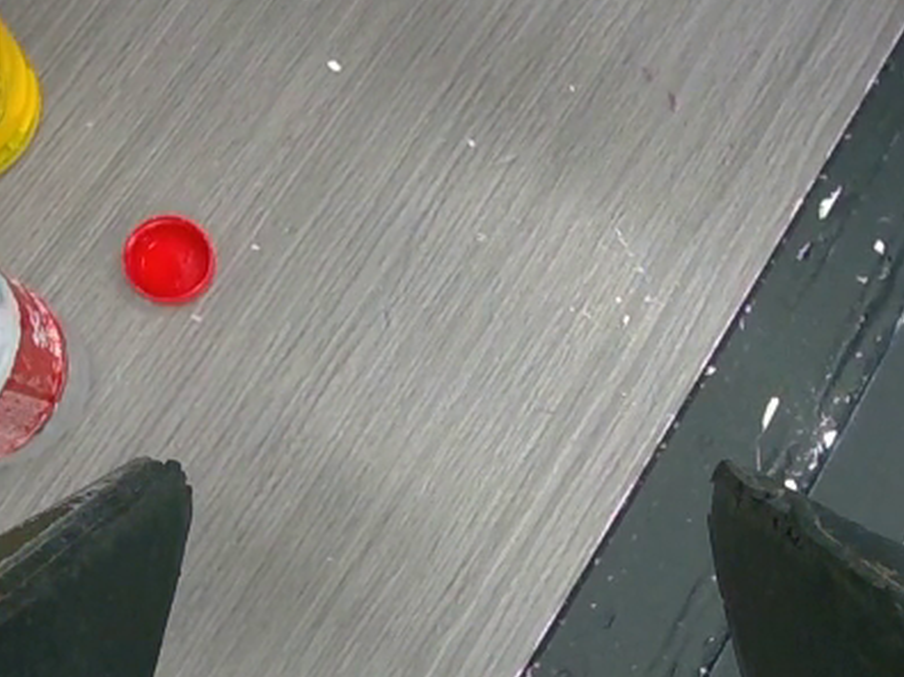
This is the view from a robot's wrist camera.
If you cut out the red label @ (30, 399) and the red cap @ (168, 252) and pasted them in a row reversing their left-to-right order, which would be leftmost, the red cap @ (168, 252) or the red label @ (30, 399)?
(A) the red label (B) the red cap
(B) the red cap
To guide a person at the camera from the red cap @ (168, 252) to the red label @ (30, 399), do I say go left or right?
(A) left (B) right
(A) left
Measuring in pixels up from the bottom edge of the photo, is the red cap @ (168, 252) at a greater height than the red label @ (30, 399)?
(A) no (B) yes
(B) yes
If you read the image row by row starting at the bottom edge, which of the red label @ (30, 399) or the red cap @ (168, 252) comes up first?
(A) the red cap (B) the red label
(B) the red label
